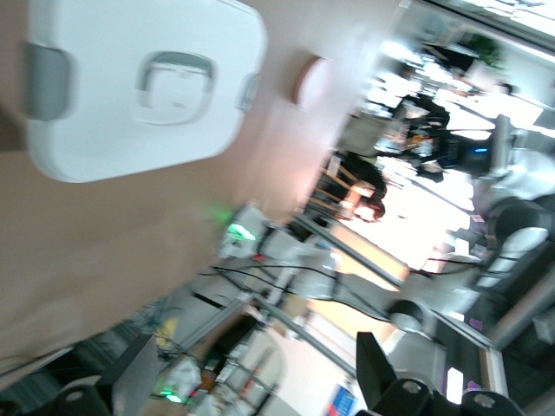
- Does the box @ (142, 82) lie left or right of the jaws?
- Left.
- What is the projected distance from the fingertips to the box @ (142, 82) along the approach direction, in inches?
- 9.1 inches.
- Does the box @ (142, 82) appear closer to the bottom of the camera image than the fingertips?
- No.
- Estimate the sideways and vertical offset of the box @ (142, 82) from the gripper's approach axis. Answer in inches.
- Left by 5.7 inches, up by 7.4 inches.
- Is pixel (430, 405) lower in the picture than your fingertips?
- Yes.
